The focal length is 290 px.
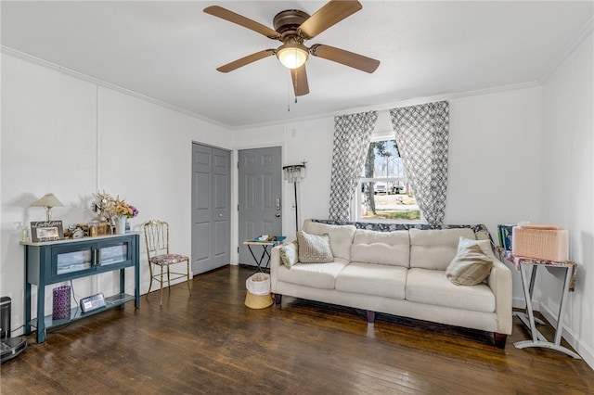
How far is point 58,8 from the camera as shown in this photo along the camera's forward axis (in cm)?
198

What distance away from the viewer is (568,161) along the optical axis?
259cm

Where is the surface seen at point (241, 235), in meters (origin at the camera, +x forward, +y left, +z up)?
(5.16, 1.00, -0.70)

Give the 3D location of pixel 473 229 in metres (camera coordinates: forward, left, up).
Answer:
(3.28, -2.03, -0.37)

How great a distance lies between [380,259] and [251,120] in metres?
3.00

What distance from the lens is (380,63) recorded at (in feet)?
9.12

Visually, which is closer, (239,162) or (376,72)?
(376,72)

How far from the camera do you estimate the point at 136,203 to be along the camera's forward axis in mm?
3641

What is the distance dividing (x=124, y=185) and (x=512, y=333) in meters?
4.44

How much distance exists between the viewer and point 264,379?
1981 millimetres

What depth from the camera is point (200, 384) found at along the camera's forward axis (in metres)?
1.93

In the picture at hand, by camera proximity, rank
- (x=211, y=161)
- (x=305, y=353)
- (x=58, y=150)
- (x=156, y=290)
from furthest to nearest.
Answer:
(x=211, y=161), (x=156, y=290), (x=58, y=150), (x=305, y=353)

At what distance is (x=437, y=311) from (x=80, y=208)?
3.75 m

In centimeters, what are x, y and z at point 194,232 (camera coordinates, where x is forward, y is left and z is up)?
(452, 162, -55)

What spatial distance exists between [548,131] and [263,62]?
10.0 feet

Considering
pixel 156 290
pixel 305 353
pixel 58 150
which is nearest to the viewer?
pixel 305 353

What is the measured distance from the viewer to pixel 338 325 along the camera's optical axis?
281 centimetres

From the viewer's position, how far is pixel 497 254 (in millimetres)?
3293

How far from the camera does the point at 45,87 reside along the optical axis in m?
2.80

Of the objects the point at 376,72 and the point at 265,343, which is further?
the point at 376,72

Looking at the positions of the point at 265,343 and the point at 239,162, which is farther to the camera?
the point at 239,162

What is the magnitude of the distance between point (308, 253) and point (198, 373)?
5.56 feet

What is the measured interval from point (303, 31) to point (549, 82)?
280cm
